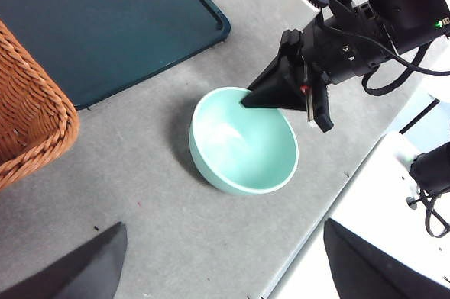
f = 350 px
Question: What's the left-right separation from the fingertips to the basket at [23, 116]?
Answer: The lateral shift required before the jaws line up with the basket at [23, 116] is 17.5cm to the left.

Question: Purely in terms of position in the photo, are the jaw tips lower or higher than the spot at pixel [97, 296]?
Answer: The jaw tips are higher in the photo.

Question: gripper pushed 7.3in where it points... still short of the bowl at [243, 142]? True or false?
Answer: True

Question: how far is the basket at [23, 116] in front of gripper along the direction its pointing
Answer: The axial distance from the jaws to the basket at [23, 116] is 18.4cm.

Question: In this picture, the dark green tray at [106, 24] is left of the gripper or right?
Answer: Relative to the gripper, the dark green tray at [106, 24] is on the left.

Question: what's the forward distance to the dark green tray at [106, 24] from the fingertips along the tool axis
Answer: Counting only the direction the gripper points, the dark green tray at [106, 24] is ahead of the jaw tips by 32.5cm.

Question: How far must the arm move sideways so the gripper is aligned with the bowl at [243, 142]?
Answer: To line the gripper up with the bowl at [243, 142], it needs to move 1.9cm to the right.

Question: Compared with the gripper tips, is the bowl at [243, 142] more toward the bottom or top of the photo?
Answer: The bowl at [243, 142] is nearer the top of the photo than the gripper tips.

